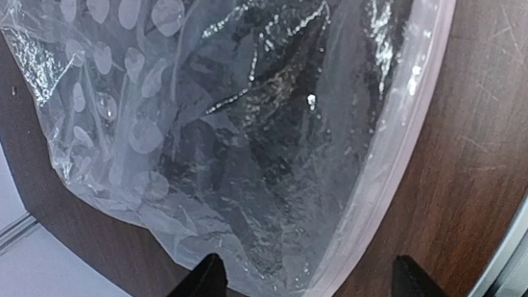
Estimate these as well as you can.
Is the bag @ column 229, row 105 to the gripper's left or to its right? left
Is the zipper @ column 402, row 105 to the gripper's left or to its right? right
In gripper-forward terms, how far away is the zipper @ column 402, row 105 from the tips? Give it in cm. ~5.0 cm
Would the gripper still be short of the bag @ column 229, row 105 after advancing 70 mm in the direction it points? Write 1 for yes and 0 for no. 1
